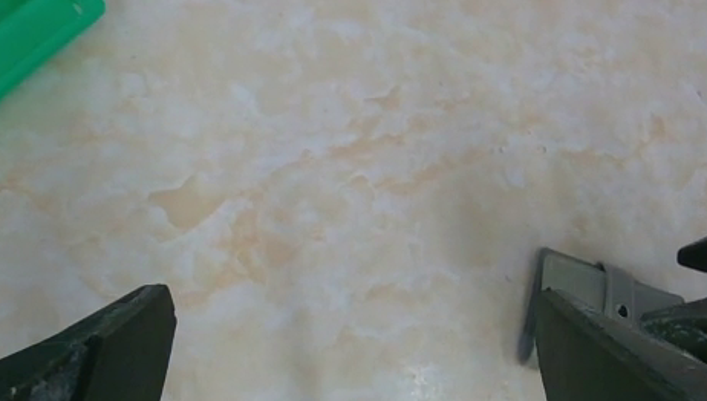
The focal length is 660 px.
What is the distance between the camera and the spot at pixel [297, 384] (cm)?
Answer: 36.3
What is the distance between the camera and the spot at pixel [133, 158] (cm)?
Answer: 37.8
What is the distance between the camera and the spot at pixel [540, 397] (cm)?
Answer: 40.1
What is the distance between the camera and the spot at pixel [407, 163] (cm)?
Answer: 42.8
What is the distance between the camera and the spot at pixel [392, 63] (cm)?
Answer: 44.9
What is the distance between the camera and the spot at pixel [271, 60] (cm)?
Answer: 42.4
